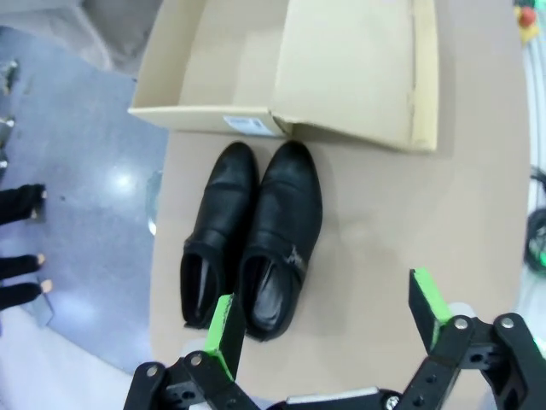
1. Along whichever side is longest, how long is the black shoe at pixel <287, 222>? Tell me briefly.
Roughly 0.259 metres at its longest.
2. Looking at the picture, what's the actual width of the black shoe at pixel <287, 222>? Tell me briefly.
0.085 metres
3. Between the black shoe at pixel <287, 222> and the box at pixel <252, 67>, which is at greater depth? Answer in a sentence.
It would be the box.
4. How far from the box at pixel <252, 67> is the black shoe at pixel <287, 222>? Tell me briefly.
~0.267 metres
